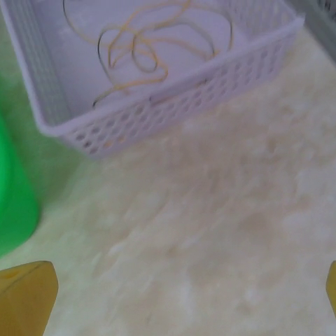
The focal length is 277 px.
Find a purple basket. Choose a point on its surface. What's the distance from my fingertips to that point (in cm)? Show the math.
Where the fingertips would meet: at (192, 274), depth: about 9.3 cm
Purple basket: at (197, 91), depth: about 26.5 cm
Ahead = object depth - fingertip depth = 26.5 - 9.3 = 17.2 cm
Right of the fingertips: about 0.6 cm
Down from the fingertips: about -11.2 cm
Straight-line distance = sqrt(ahead^2 + right^2 + down^2) = sqrt(17.2^2 + 0.6^2 + (-11.2)^2) = 20.5 cm
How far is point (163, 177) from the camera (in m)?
0.286
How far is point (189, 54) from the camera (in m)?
0.345
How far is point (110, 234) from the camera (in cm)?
26.7
